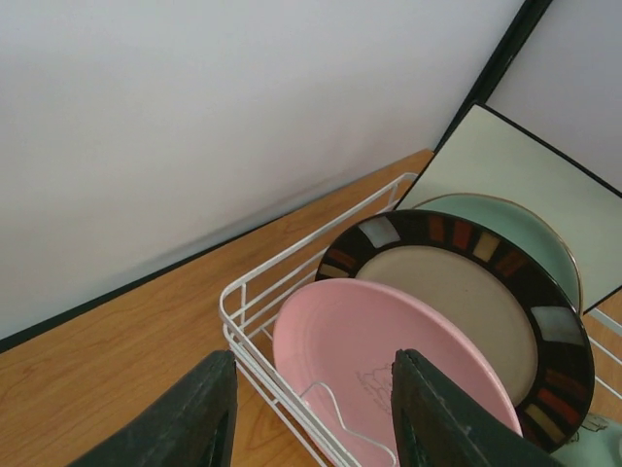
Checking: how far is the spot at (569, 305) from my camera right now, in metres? Approx. 0.235 metres.
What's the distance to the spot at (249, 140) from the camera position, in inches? Approx. 15.1 inches.
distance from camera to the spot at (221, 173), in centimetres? Approx. 39.2 centimetres.
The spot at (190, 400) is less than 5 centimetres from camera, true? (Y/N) N.
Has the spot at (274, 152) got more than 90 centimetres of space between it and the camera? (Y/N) N.
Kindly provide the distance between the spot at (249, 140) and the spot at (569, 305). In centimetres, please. Approx. 30.2 centimetres.
